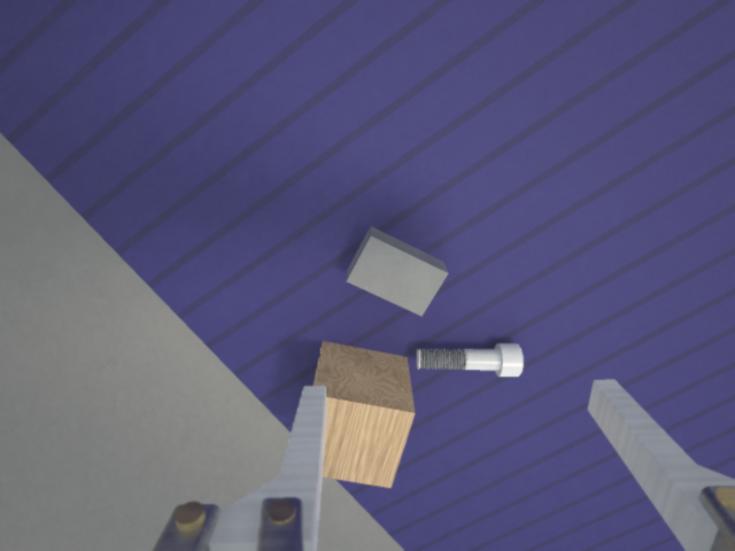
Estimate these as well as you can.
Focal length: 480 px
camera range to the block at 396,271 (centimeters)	21
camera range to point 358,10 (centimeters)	18
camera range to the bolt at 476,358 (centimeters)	23
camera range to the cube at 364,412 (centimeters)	20
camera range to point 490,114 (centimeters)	19
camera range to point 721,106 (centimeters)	19
